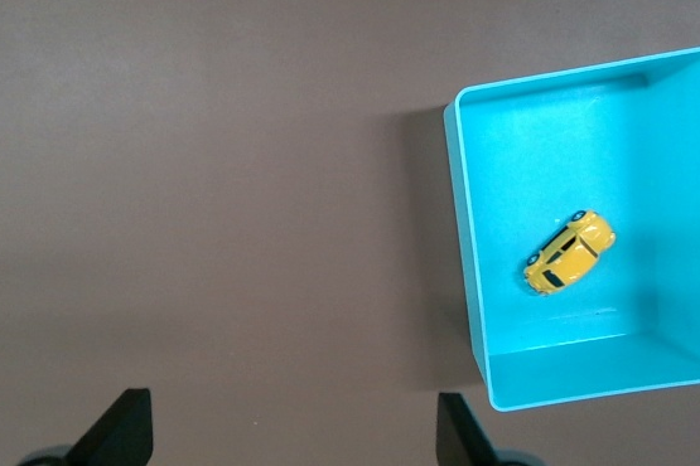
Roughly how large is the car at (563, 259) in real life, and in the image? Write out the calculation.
Actual span ≈ 10.2 cm
Edges: (534, 287), (604, 221)
Span in the image = √((604 − 534)² + (287 − 221)²) = 96 px
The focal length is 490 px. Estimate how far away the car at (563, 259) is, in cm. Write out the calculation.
Depth = focal length × actual span ÷ span in the image = 490 × 10.2 ÷ 96 = 52.1 cm
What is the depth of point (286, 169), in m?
0.550
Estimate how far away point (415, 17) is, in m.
0.519
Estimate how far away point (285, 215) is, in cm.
56.0
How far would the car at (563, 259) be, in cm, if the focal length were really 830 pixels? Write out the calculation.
Depth = focal length × actual span ÷ span in the image = 830 × 10.2 ÷ 96 = 88.2 cm
